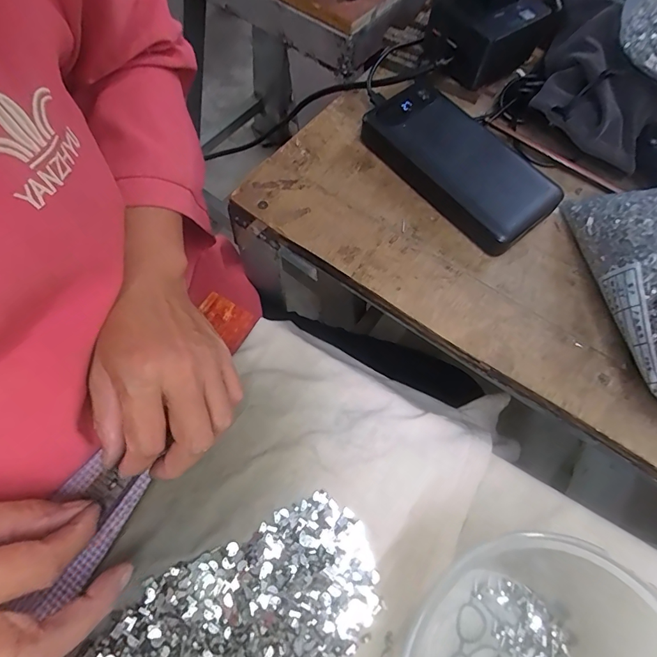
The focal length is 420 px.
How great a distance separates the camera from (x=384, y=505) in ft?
0.86

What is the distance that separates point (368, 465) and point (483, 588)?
98 millimetres

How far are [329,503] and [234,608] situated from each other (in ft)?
0.24

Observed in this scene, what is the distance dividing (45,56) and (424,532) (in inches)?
12.16

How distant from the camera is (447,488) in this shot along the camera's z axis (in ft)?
0.89

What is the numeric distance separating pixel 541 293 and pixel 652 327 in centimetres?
7.3

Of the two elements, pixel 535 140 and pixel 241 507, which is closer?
pixel 241 507

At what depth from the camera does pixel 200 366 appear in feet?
0.80

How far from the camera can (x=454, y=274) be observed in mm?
302

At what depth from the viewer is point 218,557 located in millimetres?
248

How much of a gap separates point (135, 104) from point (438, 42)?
26.3cm

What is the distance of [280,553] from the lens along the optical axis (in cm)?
24.7

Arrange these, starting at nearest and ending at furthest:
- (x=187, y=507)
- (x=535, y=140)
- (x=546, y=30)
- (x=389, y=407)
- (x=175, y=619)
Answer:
1. (x=175, y=619)
2. (x=187, y=507)
3. (x=389, y=407)
4. (x=535, y=140)
5. (x=546, y=30)

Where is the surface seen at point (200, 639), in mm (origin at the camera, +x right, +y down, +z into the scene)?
(-66, 162, 225)

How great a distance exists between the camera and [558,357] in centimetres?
27.8

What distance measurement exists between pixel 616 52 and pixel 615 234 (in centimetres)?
17.0

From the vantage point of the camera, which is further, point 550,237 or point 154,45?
point 550,237

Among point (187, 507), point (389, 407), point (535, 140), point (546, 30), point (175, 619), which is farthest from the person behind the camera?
point (546, 30)

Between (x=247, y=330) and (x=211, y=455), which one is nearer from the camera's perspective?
(x=211, y=455)

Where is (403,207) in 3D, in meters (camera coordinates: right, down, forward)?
(0.060, -0.096, 0.329)

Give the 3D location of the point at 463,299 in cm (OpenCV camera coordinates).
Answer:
(9.6, -2.1, 29.3)

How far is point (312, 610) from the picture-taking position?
234mm

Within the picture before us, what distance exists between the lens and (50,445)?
0.817 ft
